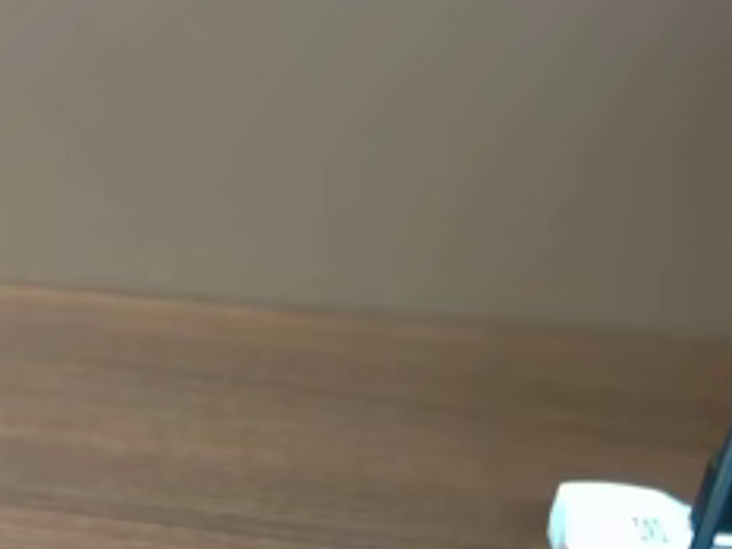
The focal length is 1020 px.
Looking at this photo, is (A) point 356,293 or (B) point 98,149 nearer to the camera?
(B) point 98,149

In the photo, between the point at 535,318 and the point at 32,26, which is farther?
the point at 535,318

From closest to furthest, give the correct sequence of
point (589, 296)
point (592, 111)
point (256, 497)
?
1. point (256, 497)
2. point (592, 111)
3. point (589, 296)

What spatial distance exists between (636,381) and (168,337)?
26.4 centimetres

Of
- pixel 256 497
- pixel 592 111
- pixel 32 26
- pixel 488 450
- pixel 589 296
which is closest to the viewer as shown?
pixel 256 497

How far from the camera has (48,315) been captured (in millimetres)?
586

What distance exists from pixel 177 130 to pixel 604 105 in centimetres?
24.1

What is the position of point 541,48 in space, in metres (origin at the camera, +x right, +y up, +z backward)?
(0.093, 0.123, -0.592)

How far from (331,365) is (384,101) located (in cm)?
15.4

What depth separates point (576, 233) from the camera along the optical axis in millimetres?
636

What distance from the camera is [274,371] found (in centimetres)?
55.4

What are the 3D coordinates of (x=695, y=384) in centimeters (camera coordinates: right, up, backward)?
(18.0, -6.2, -60.6)

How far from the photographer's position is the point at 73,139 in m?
0.593

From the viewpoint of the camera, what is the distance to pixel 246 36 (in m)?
0.577

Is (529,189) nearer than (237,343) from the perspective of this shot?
No

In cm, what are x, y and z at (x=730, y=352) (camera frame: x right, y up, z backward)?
(21.1, -4.8, -64.8)

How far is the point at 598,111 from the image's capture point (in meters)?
0.608

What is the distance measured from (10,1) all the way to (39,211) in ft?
0.414

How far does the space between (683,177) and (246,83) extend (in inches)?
10.07

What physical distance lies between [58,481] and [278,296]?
0.236 metres

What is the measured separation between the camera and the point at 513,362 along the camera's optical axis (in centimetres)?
60.3

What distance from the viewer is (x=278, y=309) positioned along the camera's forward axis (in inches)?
24.99

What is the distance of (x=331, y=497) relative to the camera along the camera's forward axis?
452 millimetres
